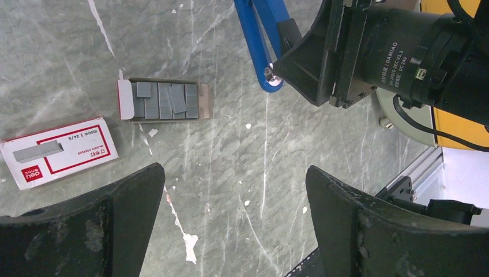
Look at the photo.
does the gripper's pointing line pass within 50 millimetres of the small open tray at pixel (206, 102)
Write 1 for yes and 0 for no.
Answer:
0
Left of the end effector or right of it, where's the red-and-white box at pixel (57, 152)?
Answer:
left
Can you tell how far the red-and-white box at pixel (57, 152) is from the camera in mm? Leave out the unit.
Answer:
189
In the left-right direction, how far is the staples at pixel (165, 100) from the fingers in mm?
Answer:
left by 71
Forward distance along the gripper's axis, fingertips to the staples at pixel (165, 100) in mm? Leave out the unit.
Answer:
100
